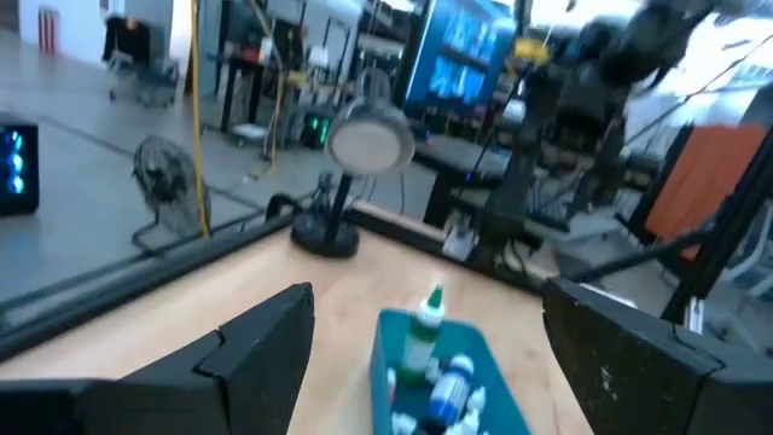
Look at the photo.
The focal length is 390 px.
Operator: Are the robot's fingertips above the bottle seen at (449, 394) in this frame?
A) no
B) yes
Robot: B
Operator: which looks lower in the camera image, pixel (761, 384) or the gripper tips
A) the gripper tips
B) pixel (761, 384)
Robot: B
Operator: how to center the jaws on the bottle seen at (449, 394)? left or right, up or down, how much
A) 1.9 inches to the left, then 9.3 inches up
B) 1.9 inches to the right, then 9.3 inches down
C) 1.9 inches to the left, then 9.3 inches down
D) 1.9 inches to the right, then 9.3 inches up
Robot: B
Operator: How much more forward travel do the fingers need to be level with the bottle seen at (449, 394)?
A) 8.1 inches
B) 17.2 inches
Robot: A
